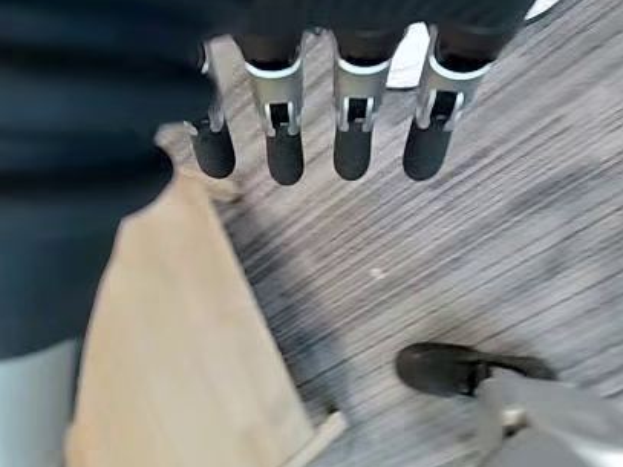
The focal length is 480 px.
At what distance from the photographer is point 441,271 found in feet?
2.23

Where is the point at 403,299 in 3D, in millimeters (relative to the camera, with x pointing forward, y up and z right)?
(696, -95, 131)

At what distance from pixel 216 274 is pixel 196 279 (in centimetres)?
4.7

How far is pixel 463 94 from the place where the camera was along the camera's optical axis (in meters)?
0.14

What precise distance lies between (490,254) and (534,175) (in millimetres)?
115

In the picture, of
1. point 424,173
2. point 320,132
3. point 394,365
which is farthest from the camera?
point 320,132

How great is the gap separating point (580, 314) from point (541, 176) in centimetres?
17.9

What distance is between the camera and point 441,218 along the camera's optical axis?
0.68 metres

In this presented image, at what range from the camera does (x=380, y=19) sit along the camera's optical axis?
3.25 inches

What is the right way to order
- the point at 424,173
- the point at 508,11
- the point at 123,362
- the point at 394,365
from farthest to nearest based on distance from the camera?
the point at 394,365 > the point at 123,362 > the point at 424,173 > the point at 508,11

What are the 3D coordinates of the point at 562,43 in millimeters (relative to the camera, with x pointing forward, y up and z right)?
(639, 237, 314)

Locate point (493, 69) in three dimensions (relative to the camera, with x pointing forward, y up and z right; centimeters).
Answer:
(67.0, 21.7, 24.1)

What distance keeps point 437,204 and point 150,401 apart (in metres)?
0.46

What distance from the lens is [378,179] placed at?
0.72 m

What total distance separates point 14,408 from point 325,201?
2.275 ft

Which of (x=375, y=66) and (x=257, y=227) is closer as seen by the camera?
(x=375, y=66)

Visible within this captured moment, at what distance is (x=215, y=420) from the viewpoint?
474 mm

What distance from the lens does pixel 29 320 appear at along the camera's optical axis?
0.198 feet

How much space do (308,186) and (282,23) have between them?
685 mm

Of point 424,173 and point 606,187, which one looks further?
point 606,187

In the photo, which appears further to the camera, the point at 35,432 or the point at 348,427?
the point at 348,427

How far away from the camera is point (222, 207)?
818mm

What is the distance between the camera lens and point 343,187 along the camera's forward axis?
0.74 metres
